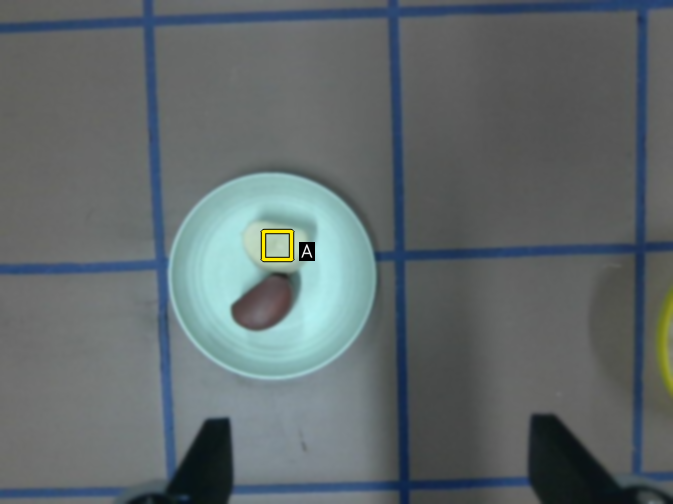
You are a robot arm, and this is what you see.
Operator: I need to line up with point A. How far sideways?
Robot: Around 70 millimeters left.
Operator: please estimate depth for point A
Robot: Somewhere near 449 millimeters.
